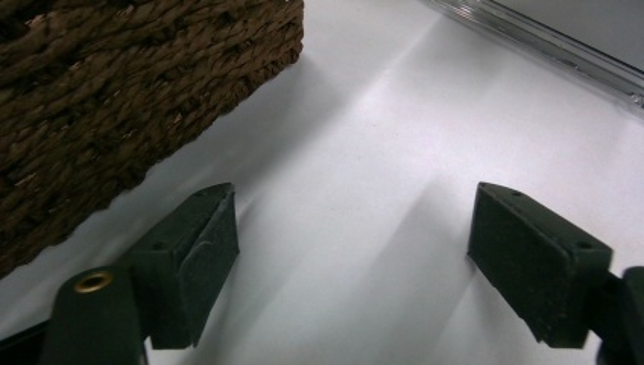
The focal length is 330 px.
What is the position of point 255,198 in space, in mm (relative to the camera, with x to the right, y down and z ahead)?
(-22, 5, 110)

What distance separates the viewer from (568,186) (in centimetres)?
11.6

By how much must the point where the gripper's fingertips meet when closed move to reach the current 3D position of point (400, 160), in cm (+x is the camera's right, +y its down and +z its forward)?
(1.9, -1.5, 0.6)

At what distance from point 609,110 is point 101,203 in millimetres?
191

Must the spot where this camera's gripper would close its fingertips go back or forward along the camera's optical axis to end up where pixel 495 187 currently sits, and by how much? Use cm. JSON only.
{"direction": "back", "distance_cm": 2.8}

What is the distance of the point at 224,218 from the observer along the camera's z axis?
81 mm

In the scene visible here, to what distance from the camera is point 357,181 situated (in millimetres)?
114

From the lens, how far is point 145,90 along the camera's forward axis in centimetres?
9.3

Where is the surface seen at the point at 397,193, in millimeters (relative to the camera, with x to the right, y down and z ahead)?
(26, 4, 113)

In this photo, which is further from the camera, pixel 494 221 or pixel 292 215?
pixel 292 215

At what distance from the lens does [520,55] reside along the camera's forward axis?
5.76 inches

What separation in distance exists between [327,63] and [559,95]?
9.8 centimetres

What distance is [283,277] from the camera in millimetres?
98

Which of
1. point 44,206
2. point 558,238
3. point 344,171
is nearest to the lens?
point 558,238

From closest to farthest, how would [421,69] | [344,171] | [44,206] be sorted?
[44,206], [344,171], [421,69]

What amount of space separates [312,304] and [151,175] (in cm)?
6.9

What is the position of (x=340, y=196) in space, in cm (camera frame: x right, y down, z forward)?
(0.6, 0.5, 11.2)

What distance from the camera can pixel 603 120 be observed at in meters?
0.130

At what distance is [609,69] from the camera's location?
0.139m

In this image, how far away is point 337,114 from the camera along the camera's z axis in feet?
0.419

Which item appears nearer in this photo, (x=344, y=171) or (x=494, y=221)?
(x=494, y=221)

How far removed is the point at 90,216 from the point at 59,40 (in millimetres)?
56

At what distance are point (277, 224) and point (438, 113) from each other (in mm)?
77

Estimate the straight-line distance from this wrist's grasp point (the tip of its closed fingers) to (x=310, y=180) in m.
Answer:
0.016

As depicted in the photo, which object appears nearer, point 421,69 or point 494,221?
point 494,221

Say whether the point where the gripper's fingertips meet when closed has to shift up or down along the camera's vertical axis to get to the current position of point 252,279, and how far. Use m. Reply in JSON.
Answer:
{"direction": "down", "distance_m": 0.021}

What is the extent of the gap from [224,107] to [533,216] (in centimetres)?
10.1
